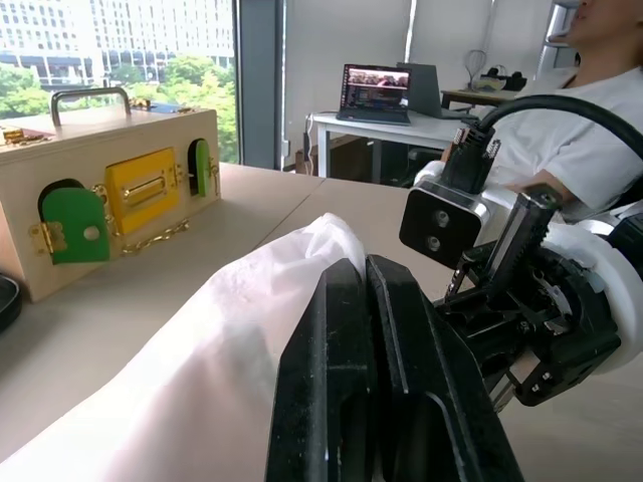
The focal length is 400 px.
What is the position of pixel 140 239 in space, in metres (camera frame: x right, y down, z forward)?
(-0.201, -0.008, 0.437)

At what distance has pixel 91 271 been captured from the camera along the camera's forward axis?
396 mm

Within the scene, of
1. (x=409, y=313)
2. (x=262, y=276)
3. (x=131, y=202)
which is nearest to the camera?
(x=409, y=313)

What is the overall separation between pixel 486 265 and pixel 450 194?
0.039m

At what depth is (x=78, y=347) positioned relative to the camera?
0.306m

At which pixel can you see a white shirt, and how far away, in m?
(564,130), 0.856 m

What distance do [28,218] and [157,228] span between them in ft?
0.487

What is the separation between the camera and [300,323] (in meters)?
0.072

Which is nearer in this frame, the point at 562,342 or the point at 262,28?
the point at 562,342

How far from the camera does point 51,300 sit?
352mm

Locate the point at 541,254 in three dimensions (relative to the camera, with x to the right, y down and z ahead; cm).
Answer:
(7.9, 0.3, 14.3)

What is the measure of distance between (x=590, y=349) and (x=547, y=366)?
0.048ft

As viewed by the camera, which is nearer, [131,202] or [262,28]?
[131,202]

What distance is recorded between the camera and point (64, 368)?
287mm

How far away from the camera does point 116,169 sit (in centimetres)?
38.2

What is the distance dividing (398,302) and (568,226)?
11.2 centimetres

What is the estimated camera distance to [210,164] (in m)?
0.530

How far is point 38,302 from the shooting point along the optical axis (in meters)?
0.349
